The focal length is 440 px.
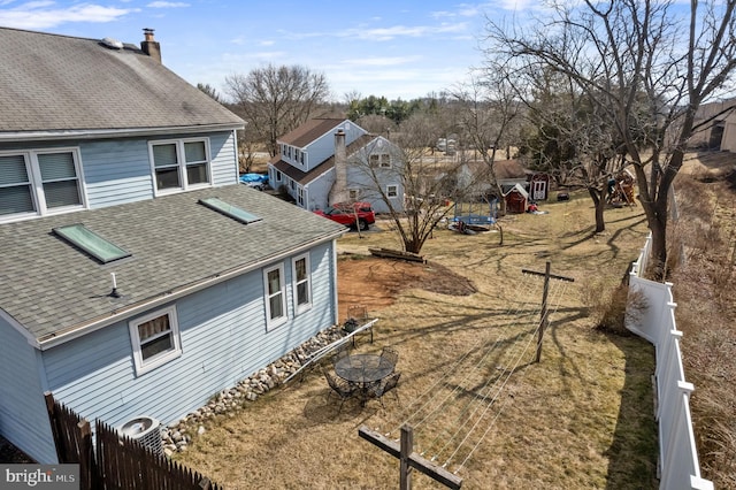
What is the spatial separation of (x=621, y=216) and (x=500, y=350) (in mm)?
25868

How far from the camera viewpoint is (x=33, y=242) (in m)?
8.84

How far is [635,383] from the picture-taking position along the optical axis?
10.6 m

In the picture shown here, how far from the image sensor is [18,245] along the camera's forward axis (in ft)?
28.3

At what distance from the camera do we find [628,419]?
30.3 feet

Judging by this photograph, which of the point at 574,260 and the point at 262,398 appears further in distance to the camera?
the point at 574,260

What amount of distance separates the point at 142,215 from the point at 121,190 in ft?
3.07

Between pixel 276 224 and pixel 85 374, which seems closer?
pixel 85 374

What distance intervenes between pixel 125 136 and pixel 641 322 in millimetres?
15412

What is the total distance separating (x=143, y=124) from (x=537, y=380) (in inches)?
473

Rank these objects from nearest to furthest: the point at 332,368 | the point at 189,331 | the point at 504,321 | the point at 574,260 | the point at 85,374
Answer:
the point at 85,374
the point at 189,331
the point at 332,368
the point at 504,321
the point at 574,260

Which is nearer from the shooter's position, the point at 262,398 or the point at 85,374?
the point at 85,374

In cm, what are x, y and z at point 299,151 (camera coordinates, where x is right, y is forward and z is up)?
(-601, 3831, 823)

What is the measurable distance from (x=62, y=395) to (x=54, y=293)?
1701mm

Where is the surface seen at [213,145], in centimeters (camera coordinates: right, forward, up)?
(-479, 1351, 308)

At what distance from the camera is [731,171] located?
37.0m

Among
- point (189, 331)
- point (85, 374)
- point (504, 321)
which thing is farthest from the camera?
point (504, 321)

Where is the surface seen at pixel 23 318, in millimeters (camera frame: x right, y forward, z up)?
(-5353, 6785, -1135)

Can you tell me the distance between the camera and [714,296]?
1365 cm

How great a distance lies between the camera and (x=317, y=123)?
42531 millimetres

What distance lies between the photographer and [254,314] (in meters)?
10.6

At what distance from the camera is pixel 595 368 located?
11312mm

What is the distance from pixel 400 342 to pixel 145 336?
6.92 m
